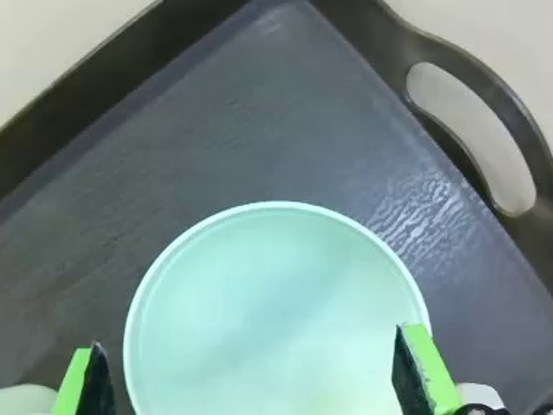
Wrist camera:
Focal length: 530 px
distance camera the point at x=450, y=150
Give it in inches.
Roughly 9.5 inches.
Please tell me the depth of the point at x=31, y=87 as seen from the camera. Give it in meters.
It's 0.266 meters away.
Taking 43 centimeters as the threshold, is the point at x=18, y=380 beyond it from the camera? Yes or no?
No
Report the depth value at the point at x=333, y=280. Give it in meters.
The point at x=333, y=280 sits about 0.213 meters away.
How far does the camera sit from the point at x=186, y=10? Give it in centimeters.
About 24.4 centimeters from the camera.
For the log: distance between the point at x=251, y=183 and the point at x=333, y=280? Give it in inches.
Close to 2.5 inches.
